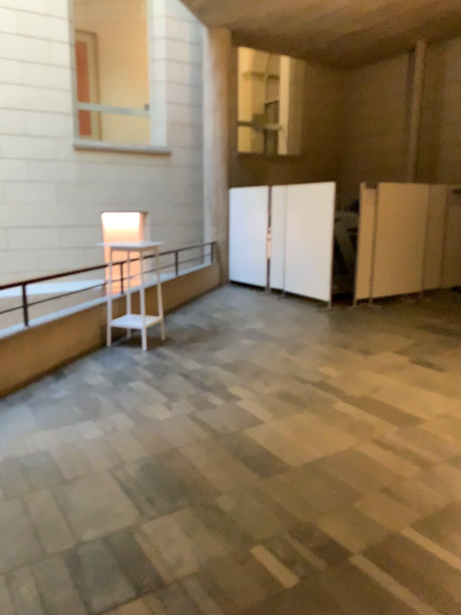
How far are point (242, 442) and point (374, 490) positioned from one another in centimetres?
93

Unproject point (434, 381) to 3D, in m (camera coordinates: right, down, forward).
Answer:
(1.85, 0.73, 4.51)

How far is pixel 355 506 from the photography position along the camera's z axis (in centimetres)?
270

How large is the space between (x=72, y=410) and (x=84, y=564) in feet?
5.74

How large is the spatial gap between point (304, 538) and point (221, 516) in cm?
45

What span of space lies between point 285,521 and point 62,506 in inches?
46.7

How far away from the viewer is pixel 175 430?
358 cm

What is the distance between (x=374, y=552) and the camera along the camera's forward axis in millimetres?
2354

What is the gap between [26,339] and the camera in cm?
450

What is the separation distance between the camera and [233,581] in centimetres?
217

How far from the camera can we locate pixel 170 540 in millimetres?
2430

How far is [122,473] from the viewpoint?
3006 millimetres

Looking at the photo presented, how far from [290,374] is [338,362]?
1.98ft

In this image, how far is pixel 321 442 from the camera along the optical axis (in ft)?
11.2

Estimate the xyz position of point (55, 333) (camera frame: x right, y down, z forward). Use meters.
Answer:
(-1.66, 0.32, 4.78)

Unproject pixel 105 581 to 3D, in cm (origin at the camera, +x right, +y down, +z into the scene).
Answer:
(-53, 121, 215)

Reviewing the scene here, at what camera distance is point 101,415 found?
3.80 meters

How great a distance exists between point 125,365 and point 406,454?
2763 millimetres
